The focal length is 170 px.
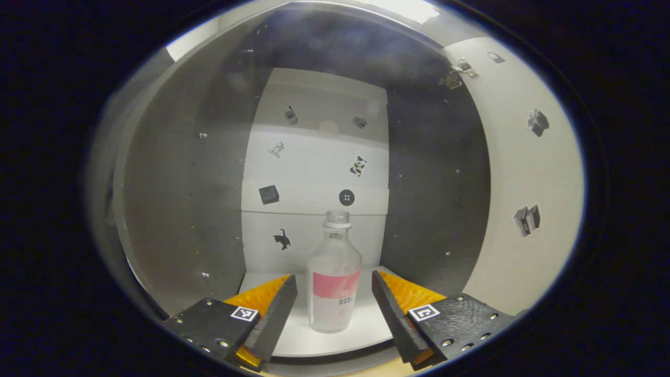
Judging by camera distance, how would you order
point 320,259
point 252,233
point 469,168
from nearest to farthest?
point 320,259
point 469,168
point 252,233

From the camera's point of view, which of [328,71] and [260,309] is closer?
[260,309]

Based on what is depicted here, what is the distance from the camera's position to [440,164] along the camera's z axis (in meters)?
0.273

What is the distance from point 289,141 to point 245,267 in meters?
0.366

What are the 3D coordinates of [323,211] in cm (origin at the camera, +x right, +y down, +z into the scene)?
(-2.5, 5.5, 38.7)

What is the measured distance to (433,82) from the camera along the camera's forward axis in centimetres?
25.3

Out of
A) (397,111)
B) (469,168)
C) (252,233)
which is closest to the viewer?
(469,168)

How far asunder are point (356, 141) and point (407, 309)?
1.370 ft

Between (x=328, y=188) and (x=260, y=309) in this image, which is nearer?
(x=260, y=309)

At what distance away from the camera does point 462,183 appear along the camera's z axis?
0.222 m

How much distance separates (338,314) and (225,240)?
20.8 centimetres

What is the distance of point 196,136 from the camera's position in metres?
0.111

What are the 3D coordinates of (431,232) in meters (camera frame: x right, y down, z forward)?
(0.193, 0.093, 0.284)

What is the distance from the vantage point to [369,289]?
0.985 feet

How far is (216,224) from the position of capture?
0.187m

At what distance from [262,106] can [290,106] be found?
0.071m

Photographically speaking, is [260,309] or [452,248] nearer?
[260,309]

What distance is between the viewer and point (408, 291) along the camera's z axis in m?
0.097

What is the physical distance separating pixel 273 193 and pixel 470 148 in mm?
403

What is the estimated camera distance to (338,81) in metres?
0.402

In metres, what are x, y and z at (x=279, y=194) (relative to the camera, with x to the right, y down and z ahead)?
(-0.122, 0.009, 0.359)

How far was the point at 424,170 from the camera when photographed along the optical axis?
1.046 feet

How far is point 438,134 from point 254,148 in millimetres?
398
